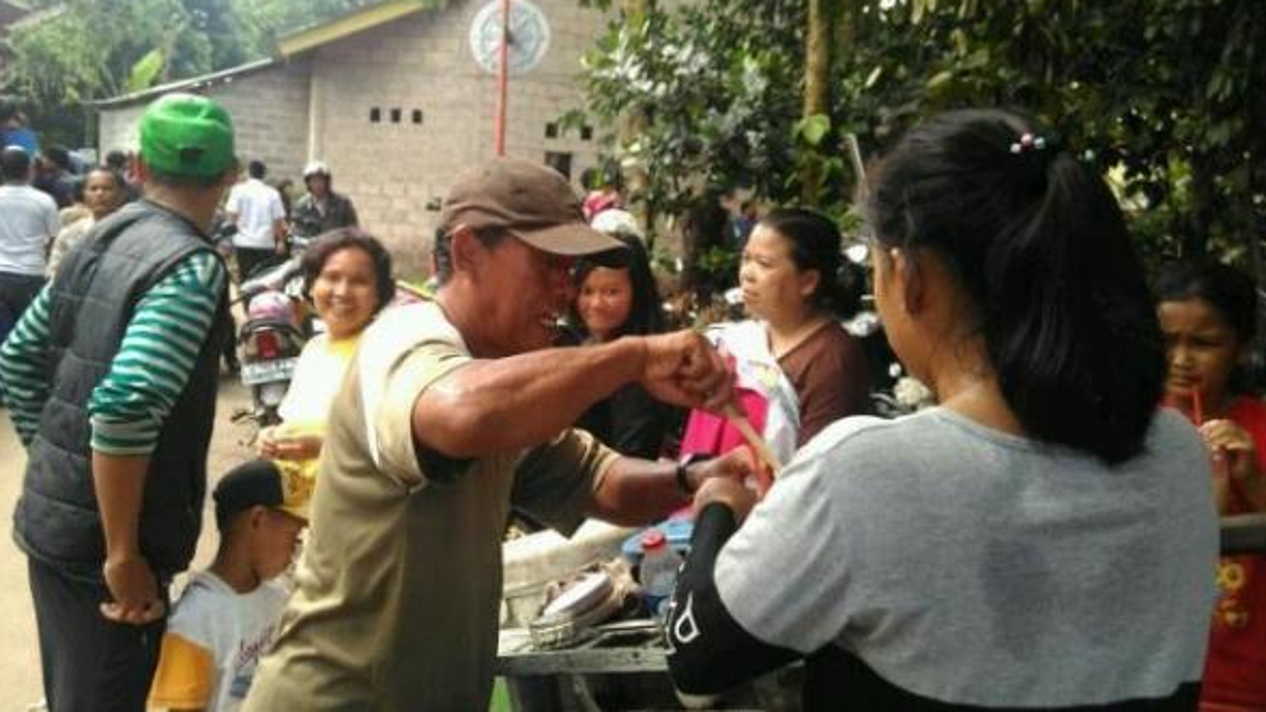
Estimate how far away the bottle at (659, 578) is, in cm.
255.9
